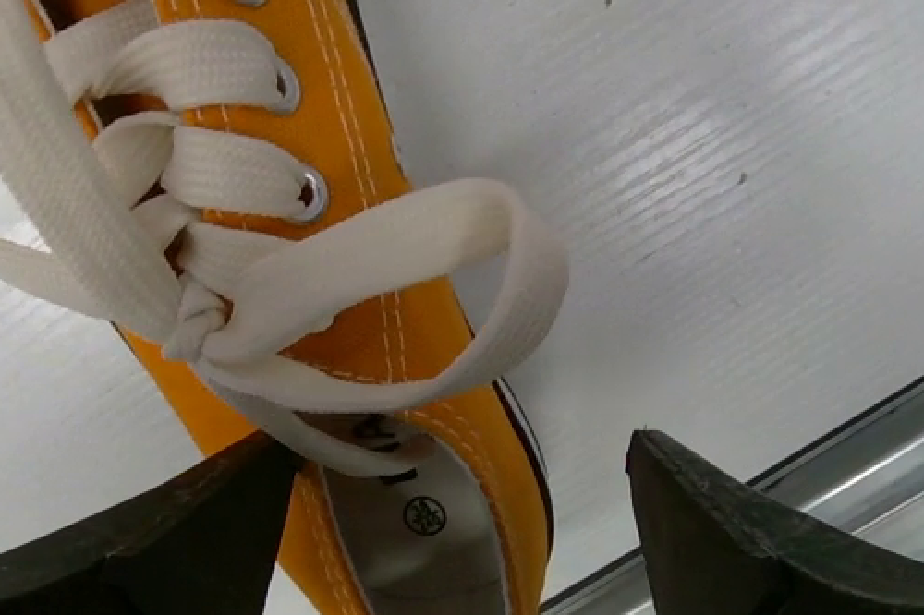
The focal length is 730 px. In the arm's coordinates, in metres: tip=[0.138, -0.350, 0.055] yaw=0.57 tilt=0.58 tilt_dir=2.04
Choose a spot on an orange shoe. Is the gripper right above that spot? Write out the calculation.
Orange shoe: at (159, 69)
Where the gripper would land: (459, 443)
Error right in the image ≈ -0.041 m
Error up in the image ≈ 0.070 m
Image right, in the arm's axes = (cos(yaw), sin(yaw)) = (cos(0.57), sin(0.57)) = (0.842, 0.540)
Image up, in the arm's axes = (-sin(yaw), cos(yaw)) = (-0.540, 0.842)
Move = error right · image right + error up · image up = -0.041 · (0.842, 0.540) + 0.070 · (-0.540, 0.842) = (-0.072, 0.037) m
Goal = tip + move = (0.138, -0.350) + (-0.072, 0.037) = (0.066, -0.313) m
Distance to move = √((-0.072)² + 0.037²) = 0.081 m
Lined up (within 0.02 m)? 0.081 ≥ 0.02, so no
